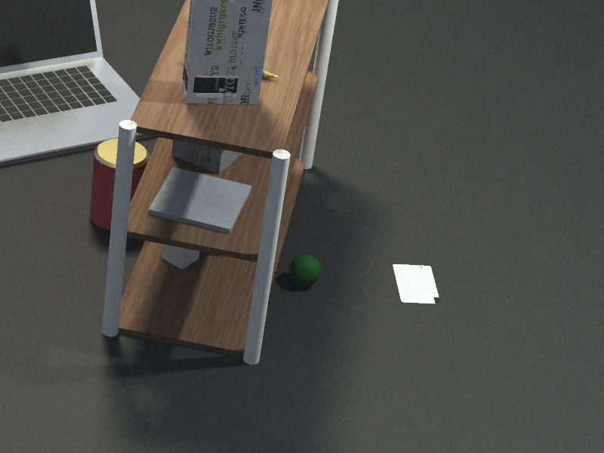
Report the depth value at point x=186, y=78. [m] ~2.01 m
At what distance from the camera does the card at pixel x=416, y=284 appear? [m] ~2.31 m
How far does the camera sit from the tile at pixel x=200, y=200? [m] ~2.11 m
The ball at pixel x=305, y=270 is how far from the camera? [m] ~2.24 m
